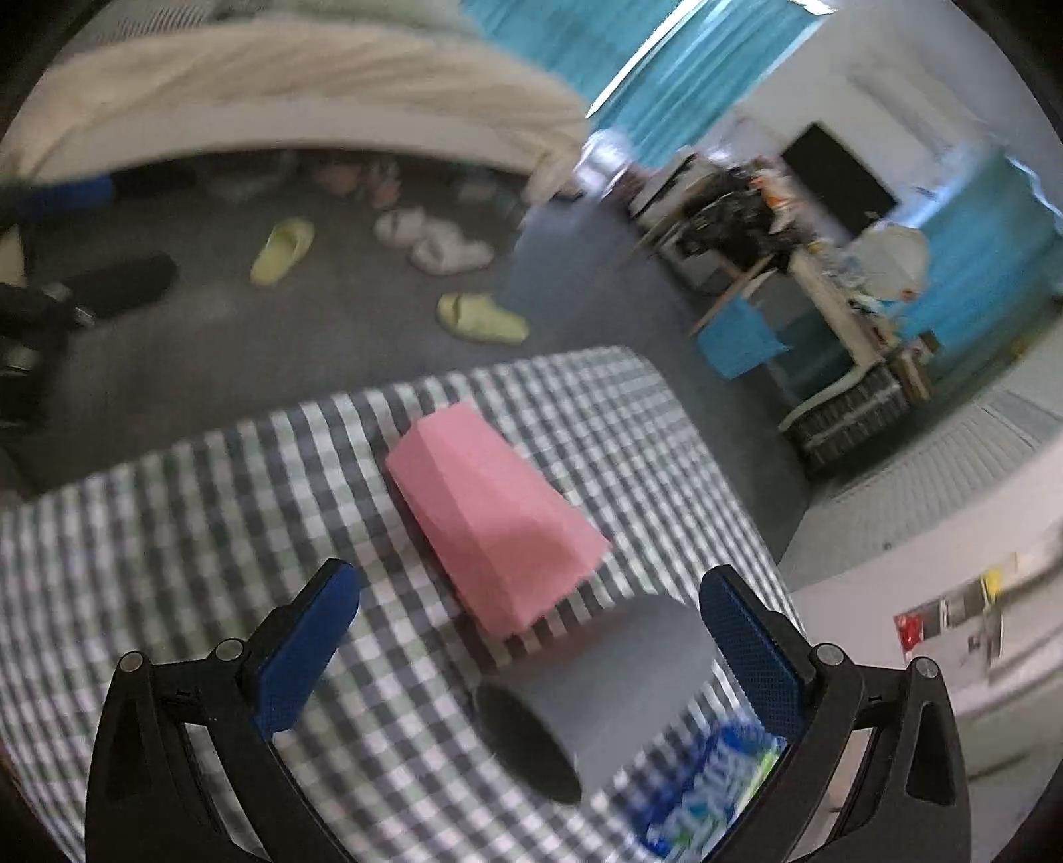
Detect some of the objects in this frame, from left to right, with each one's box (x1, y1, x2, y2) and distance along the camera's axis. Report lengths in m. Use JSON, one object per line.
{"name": "yellow-green slipper", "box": [250, 218, 315, 286], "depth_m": 0.827}
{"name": "white slipper", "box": [374, 208, 429, 250], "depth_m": 1.045}
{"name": "white slipper", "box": [411, 236, 494, 276], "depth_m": 1.081}
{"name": "yellow-green slipper", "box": [437, 293, 530, 345], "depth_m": 1.029}
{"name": "gray cup", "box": [475, 595, 718, 805], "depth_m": 0.114}

